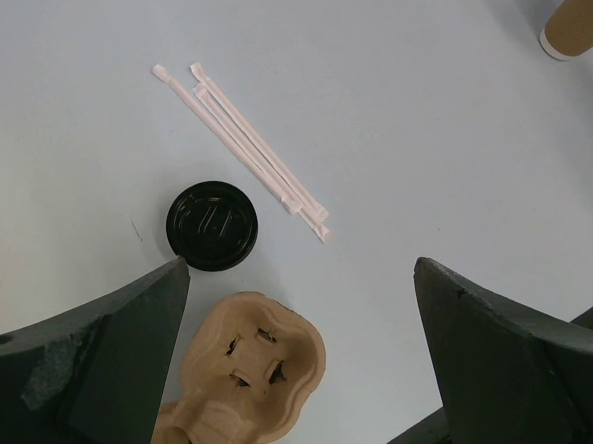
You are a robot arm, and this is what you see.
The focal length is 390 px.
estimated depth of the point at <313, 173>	451 mm
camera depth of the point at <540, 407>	70 mm
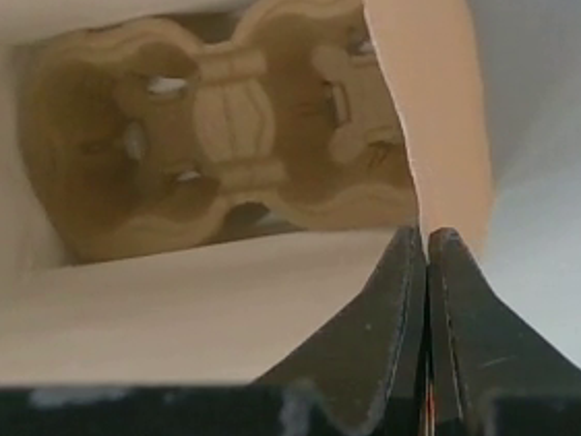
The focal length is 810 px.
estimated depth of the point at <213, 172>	377 mm
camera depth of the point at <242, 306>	311 mm
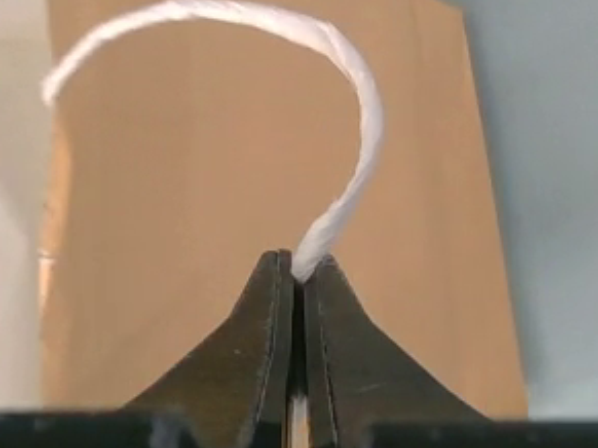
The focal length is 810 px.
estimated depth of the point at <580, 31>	405 mm
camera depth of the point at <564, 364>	421 mm
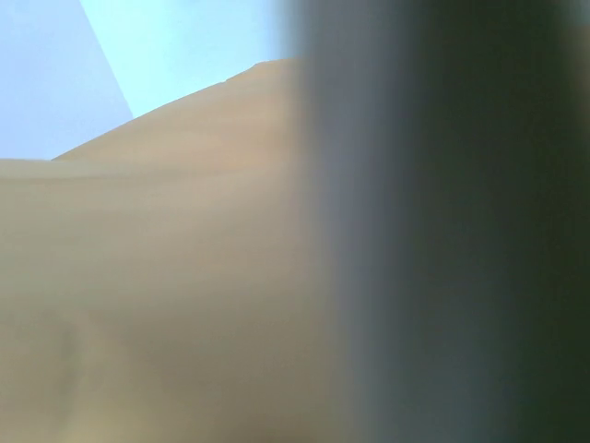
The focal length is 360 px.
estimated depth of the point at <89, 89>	592 mm
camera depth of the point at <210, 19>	399 mm
